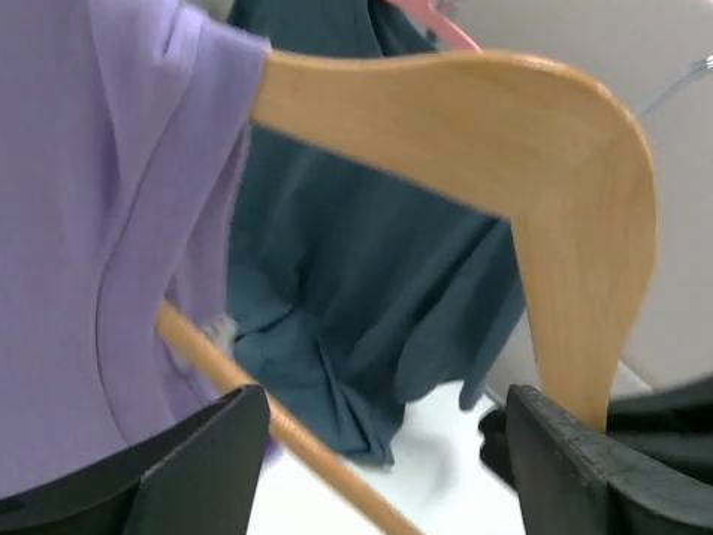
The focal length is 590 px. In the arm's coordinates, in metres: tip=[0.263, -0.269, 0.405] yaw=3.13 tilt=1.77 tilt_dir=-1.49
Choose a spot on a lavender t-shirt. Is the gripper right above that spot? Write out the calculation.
Lavender t-shirt: pixel (44, 233)
Where the gripper would land: below the image
Gap right in the image ~ -0.100 m
Gap up in the image ~ 0.043 m
Image right, in the arm's axes = (cos(yaw), sin(yaw)) = (cos(3.13), sin(3.13)) = (-1.000, 0.012)
Image up, in the arm's axes = (-sin(yaw), cos(yaw)) = (-0.012, -1.000)
Move = gap right * image right + gap up * image up = -0.100 * (-1.000, 0.012) + 0.043 * (-0.012, -1.000) = (0.099, -0.044) m
Goal = tip + move = (0.263, -0.269) + (0.099, -0.044) = (0.362, -0.313) m
Distance to move = sqrt(0.099**2 + (-0.044)**2) = 0.108 m
Lined up (within 0.02 m)? 0.108 >= 0.02, so no
